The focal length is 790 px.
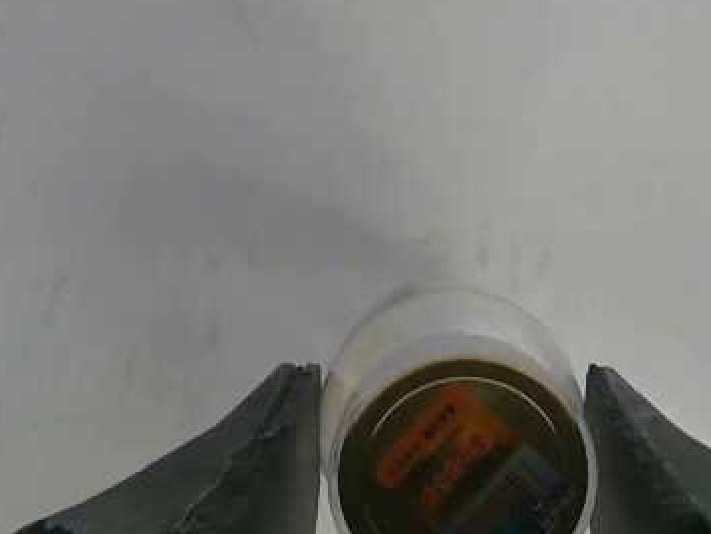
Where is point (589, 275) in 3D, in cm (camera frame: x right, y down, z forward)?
(7.6, 0.3, 24.9)

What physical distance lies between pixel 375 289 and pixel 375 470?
0.131 meters

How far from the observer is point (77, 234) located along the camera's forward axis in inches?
9.46

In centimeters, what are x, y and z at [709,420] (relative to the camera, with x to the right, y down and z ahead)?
(11.9, 5.2, 25.1)

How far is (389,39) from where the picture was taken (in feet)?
0.806

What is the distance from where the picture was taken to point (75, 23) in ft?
0.790

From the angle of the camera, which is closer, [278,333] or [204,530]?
[204,530]

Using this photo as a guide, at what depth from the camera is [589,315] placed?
0.249 meters

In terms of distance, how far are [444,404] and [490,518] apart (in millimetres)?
19

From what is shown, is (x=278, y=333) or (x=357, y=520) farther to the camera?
(x=278, y=333)

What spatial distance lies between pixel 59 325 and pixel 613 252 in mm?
170

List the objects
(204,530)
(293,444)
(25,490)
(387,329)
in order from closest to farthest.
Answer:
(204,530)
(293,444)
(387,329)
(25,490)

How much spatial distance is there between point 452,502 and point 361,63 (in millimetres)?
162

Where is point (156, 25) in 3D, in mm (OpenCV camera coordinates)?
(-58, -71, 242)

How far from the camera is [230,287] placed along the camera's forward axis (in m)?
0.243

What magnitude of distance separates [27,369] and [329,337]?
0.087m

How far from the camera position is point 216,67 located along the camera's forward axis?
0.796ft

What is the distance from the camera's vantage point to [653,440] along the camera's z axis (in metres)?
0.098

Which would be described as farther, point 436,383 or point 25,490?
point 25,490

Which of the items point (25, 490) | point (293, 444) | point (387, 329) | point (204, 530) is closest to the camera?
point (204, 530)

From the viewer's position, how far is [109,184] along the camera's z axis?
0.791ft

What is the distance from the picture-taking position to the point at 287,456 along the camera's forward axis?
10.5 cm

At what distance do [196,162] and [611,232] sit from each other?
13.1cm
